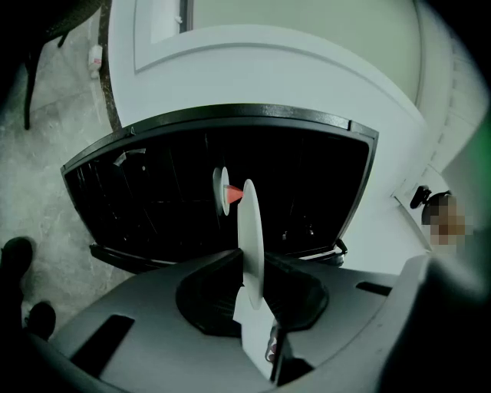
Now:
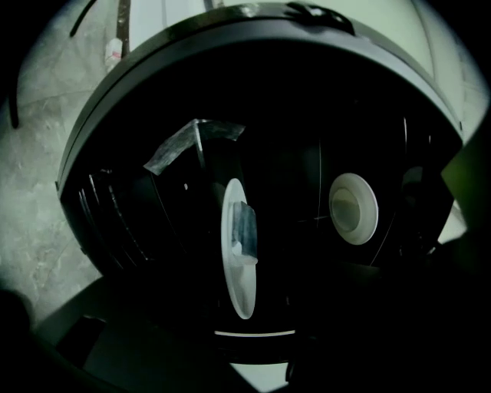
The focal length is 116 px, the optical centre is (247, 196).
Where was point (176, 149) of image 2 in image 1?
[122, 159]
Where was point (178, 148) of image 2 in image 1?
[122, 159]
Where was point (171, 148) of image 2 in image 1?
[121, 158]
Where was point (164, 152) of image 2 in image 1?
[119, 159]
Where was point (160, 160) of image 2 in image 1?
[118, 161]
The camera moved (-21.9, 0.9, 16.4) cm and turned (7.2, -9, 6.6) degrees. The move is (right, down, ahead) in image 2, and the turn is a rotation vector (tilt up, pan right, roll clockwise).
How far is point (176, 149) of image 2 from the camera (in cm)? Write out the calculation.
In image 1: (122, 159)
Lens distortion: too large to triangulate
Estimated depth ~ 8.2 cm
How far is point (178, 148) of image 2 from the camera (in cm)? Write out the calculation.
In image 1: (122, 159)
Lens distortion: too large to triangulate
Estimated depth ~ 8.1 cm
